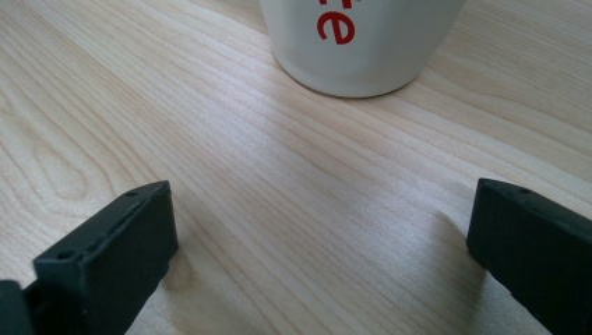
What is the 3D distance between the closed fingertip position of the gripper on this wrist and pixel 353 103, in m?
0.04

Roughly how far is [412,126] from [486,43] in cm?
6.1

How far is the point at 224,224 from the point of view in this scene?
9.8 cm

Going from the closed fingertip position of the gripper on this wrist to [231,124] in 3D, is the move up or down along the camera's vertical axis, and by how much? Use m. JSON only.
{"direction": "up", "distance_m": 0.025}

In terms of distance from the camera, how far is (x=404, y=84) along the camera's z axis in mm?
119

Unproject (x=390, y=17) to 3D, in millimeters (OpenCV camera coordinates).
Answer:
(27, -42, 84)

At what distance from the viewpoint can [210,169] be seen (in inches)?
4.21

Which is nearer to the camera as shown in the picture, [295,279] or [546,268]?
[546,268]

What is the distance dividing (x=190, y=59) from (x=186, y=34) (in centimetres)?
1.6

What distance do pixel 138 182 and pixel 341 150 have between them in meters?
0.07

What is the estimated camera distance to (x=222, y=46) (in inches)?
5.28

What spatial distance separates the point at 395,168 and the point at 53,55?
0.15 m

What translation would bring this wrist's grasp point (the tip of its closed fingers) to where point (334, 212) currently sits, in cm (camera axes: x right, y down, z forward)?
(0.4, 0.7, -1.2)

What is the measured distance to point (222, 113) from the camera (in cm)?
11.8

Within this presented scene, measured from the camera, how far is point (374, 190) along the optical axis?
0.10 m

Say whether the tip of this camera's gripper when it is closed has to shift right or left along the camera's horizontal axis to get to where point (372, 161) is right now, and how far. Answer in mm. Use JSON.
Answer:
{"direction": "right", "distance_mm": 19}

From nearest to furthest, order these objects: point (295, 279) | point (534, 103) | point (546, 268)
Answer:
point (546, 268)
point (295, 279)
point (534, 103)

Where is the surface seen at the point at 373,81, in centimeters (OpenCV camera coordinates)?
(2.9, -3.2, 11.0)

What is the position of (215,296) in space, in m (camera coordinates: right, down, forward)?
(-0.023, 0.038, 0.089)

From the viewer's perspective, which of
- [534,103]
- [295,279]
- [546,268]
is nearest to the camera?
[546,268]

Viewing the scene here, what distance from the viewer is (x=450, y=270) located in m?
0.09

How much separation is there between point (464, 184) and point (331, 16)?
72mm

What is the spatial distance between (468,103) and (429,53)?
0.094 feet

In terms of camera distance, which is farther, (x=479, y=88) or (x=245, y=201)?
(x=479, y=88)

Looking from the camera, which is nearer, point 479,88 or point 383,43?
point 383,43

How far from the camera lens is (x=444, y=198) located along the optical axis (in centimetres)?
10.3

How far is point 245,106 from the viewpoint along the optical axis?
0.12 meters
